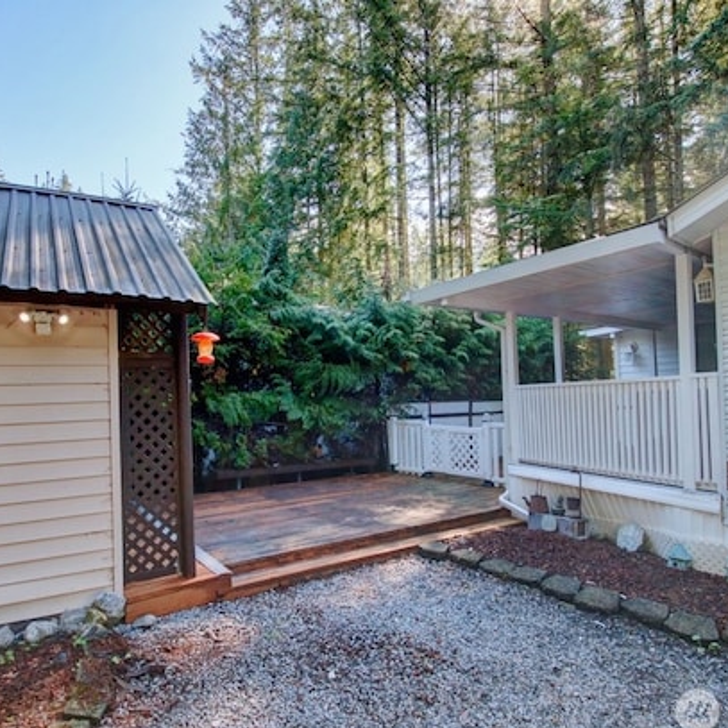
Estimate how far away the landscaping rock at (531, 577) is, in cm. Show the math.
Opposite edges: (512, 571), (543, 580)
Physical size ~ 26.8 cm
Apparent size = sqrt((543 - 512)**2 + (580 - 571)**2) = 32 px
Focal length ~ 500 px
Distance from the camera = focal length * physical size / apparent size = 500 * 26.8 / 32 = 418.8 cm
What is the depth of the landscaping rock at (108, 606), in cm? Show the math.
Opposite edges: (90, 607), (126, 607)
Physical size ~ 25.9 cm
Apparent size = 126 - 90 = 36 px
Distance from the camera = focal length * physical size / apparent size = 500 * 25.9 / 36 = 359.7 cm
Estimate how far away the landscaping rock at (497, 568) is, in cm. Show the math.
Opposite edges: (479, 565), (510, 577)
Physical size ~ 29.1 cm
Apparent size = sqrt((510 - 479)**2 + (577 - 565)**2) = 33 px
Distance from the camera = focal length * physical size / apparent size = 500 * 29.1 / 33 = 440.9 cm
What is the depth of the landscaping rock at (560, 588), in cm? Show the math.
Opposite edges: (541, 582), (578, 591)
Physical size ~ 30.2 cm
Apparent size = sqrt((578 - 541)**2 + (591 - 582)**2) = 38 px
Distance from the camera = focal length * physical size / apparent size = 500 * 30.2 / 38 = 397.4 cm
